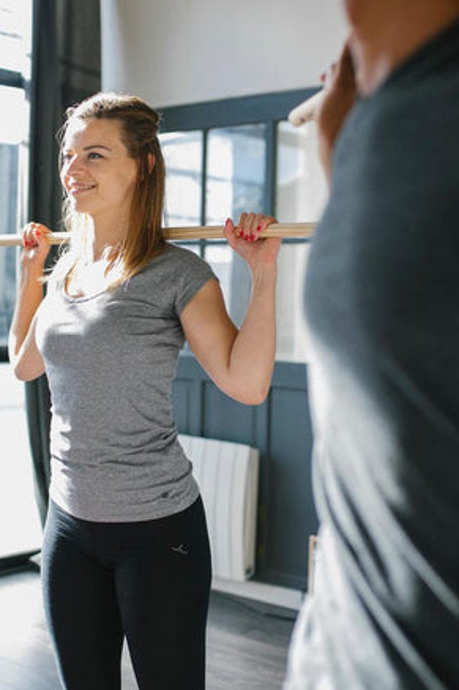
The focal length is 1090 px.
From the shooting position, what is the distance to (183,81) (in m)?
4.60

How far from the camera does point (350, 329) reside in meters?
0.67

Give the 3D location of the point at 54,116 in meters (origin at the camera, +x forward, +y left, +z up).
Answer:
(4.57, 0.73, 0.95)

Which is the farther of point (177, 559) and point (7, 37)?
point (7, 37)

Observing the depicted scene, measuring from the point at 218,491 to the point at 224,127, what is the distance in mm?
1463

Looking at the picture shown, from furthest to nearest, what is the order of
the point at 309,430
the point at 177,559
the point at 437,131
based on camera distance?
1. the point at 309,430
2. the point at 177,559
3. the point at 437,131

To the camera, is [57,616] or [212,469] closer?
[57,616]

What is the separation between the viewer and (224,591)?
14.3ft

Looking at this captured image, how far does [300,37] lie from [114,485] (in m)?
2.77

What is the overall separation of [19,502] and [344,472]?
4376 millimetres

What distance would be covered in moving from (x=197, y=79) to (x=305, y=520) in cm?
185

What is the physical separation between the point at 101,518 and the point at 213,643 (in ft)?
6.82

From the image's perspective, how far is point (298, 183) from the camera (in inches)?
165

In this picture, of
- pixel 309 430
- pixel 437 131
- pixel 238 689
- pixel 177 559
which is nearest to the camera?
pixel 437 131

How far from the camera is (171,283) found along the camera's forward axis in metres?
1.91

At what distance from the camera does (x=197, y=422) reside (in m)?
4.57

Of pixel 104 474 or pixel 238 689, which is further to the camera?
pixel 238 689

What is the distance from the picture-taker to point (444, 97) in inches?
25.4

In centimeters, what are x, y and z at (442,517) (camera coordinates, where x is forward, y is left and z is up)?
(63, -12, -10)

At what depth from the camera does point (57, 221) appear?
452cm

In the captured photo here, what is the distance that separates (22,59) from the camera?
15.5ft

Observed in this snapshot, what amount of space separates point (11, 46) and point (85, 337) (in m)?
3.14

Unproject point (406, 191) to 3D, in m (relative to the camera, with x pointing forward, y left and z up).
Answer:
(0.65, -0.10, 0.09)
